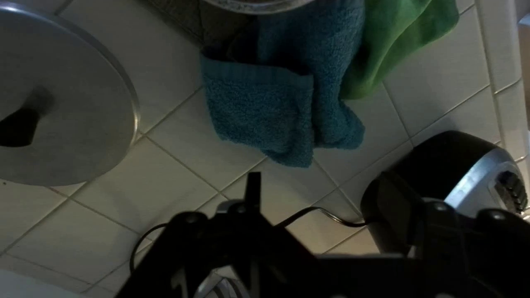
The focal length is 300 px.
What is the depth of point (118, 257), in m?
0.395
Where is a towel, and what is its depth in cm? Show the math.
Pixel: (265, 108)
Edges: (203, 84), (341, 84)
Span in the image = 341 - 203 = 138 px
Actual span ≈ 11.3 cm
Depth = focal length * actual span / span in the image = 300 * 11.3 / 138 = 24.6 cm
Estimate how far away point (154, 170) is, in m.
0.328
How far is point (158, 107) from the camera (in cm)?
28.8
